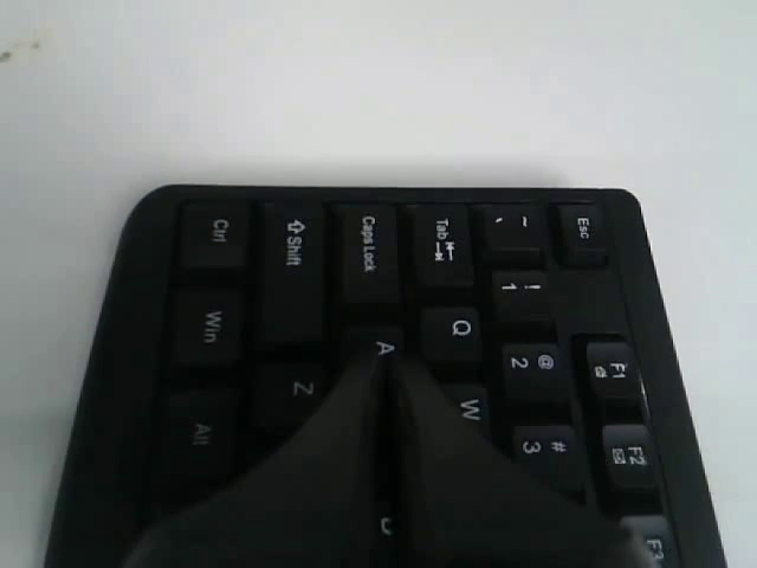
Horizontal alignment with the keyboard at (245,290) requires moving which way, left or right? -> Left, as far as I can tell.
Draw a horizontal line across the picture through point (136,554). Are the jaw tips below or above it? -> The jaw tips appear above point (136,554) in the picture.
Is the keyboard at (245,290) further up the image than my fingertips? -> Yes.
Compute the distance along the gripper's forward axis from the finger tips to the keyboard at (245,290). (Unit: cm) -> 3.0 centimetres forward.
